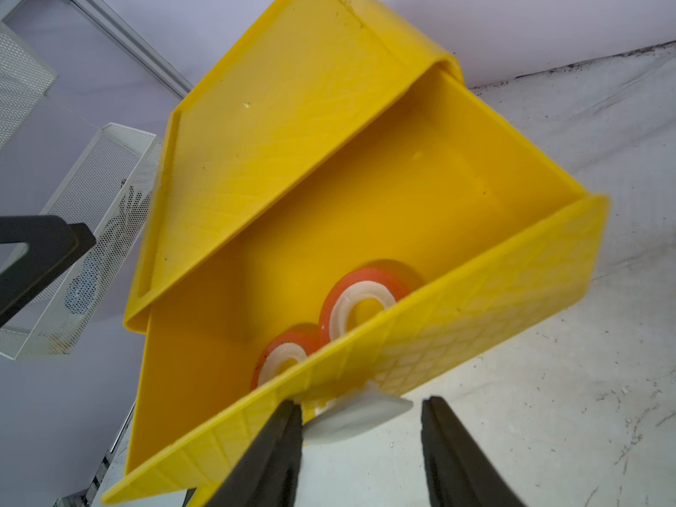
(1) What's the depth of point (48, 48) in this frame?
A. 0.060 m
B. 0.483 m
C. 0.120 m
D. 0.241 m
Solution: B
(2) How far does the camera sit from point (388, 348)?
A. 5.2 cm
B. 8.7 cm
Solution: B
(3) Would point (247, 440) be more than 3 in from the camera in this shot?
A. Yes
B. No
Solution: A
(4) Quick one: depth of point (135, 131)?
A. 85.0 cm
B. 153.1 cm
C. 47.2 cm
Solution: C
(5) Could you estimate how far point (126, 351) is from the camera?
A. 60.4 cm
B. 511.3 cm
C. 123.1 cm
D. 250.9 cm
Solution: A
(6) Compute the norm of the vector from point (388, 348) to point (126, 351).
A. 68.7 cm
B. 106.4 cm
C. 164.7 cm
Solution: A
